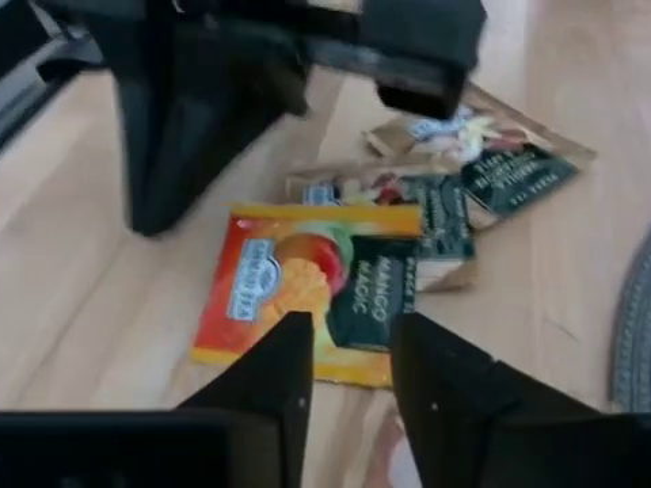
Depth estimate for the spot at (72, 76), please. Spell it out.

twenty-nine centimetres

Who's closer to the camera, the spot at (356, 95) or the spot at (343, 49)?

the spot at (343, 49)

is the camera less than 20 centimetres away from the spot at (271, 317)
(Y/N)

Y

I want to know how far the spot at (395, 149) is from the camera. Spell it out.

twenty centimetres

Give me the depth of the spot at (115, 72). Spell it out.

fifteen centimetres

What's the length of the vector from the spot at (407, 315) to the spot at (343, 49)? Spell it out.

eight centimetres

